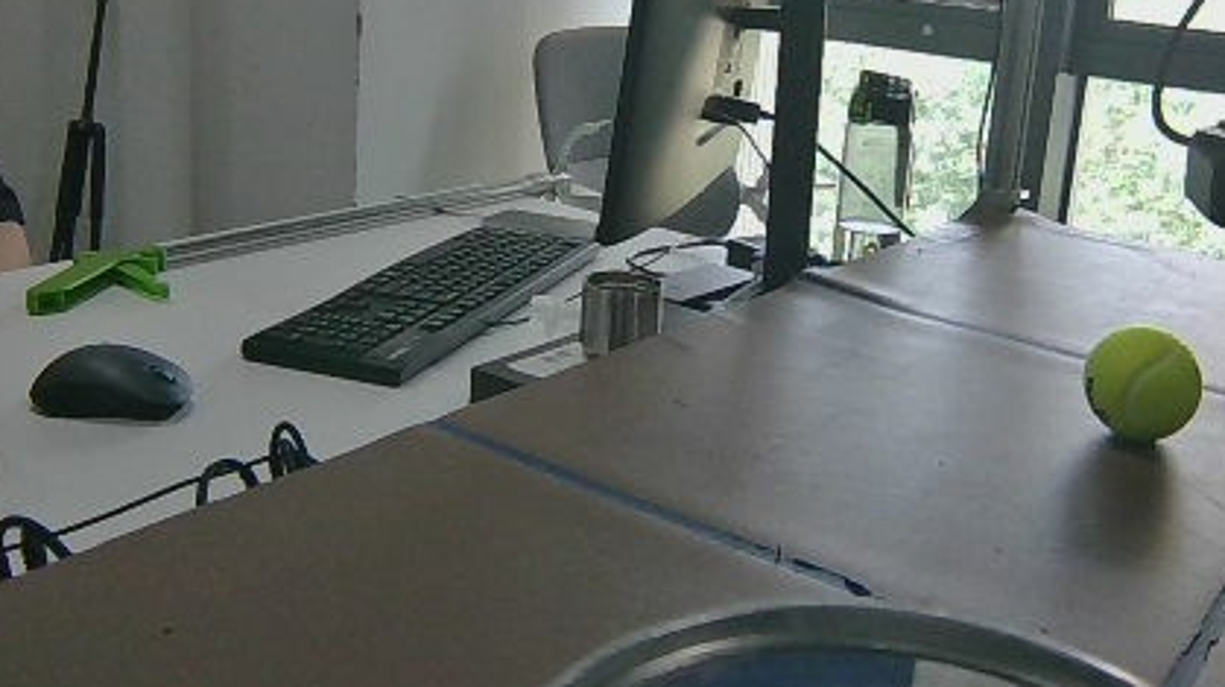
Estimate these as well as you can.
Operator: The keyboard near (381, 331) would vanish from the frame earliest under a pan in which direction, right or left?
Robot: right
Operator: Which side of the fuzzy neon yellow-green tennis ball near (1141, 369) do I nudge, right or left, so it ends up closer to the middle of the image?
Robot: right
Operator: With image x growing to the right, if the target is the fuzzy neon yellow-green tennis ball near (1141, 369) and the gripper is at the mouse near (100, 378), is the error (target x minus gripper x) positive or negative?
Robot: positive
